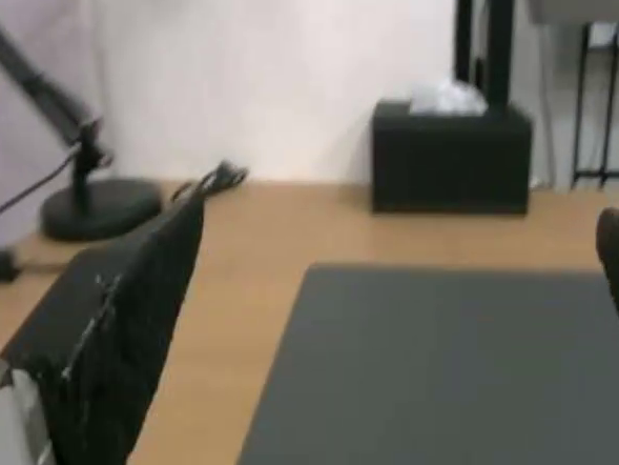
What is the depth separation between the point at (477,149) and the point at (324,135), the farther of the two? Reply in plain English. The depth gap between the point at (477,149) and the farther point at (324,135) is 6.8 inches.
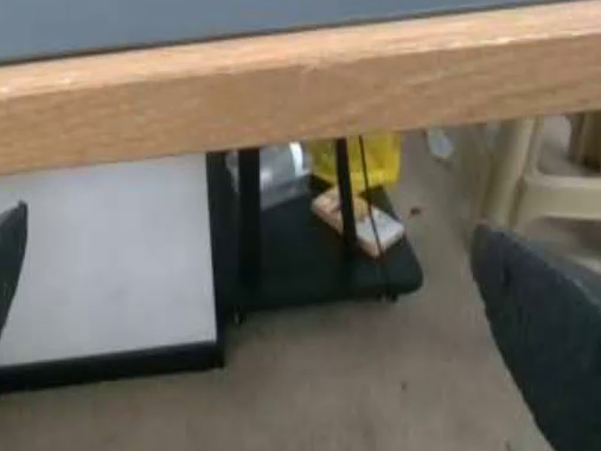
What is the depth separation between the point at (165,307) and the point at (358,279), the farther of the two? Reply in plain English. The depth gap between the point at (165,307) and the farther point at (358,279) is 7.1 inches.
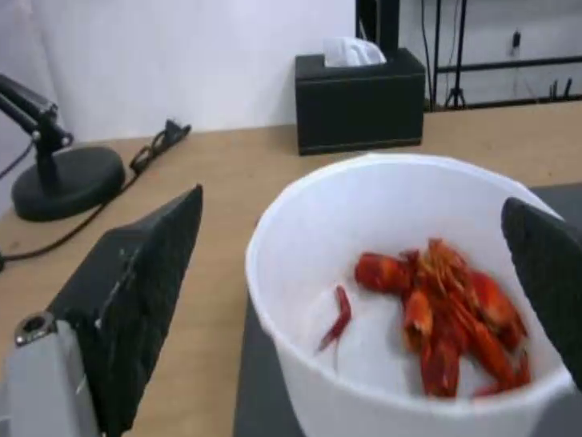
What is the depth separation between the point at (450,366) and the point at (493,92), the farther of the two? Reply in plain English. The depth gap between the point at (450,366) and the farther point at (493,92) is 112.4 inches.
